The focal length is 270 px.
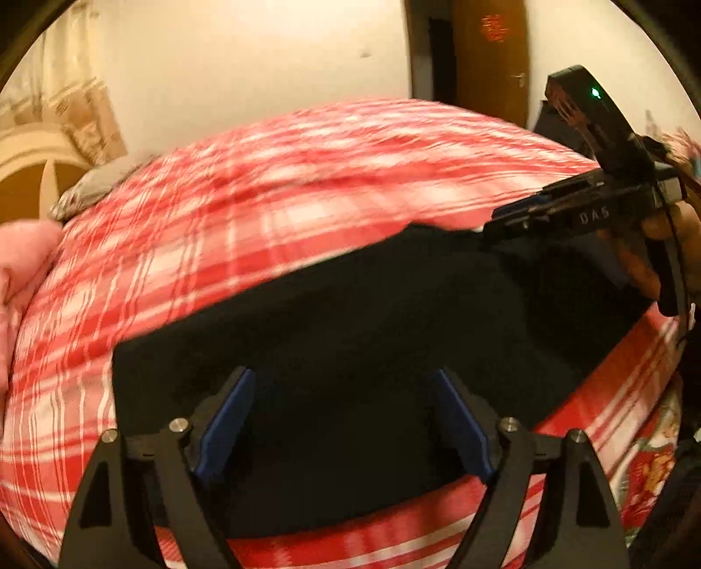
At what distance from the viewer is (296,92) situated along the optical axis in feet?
5.528

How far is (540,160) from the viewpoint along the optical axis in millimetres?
415

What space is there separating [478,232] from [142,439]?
0.251 meters

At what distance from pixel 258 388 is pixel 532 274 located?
0.204 metres

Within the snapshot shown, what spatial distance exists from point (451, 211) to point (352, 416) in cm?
23.6

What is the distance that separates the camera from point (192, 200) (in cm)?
36.1

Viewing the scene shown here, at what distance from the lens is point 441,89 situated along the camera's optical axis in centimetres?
304.7

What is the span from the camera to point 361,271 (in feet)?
0.580

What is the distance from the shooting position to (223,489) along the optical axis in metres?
0.091

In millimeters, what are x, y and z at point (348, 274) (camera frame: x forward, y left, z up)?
(176, -4, 16)

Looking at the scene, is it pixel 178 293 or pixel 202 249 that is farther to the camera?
pixel 202 249

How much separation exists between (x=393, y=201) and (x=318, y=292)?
171 mm

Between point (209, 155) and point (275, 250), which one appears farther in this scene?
point (209, 155)

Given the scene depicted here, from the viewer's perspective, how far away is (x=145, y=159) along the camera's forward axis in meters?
0.905

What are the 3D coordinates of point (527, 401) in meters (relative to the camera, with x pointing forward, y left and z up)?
(0.113, -0.102, -0.057)

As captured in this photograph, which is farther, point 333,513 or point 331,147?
point 331,147

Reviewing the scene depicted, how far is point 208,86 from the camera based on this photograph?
1352 mm

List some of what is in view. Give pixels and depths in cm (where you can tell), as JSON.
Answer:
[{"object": "red plaid cover", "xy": [219, 227], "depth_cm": 27.4}, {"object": "brown door", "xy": [486, 57]}]
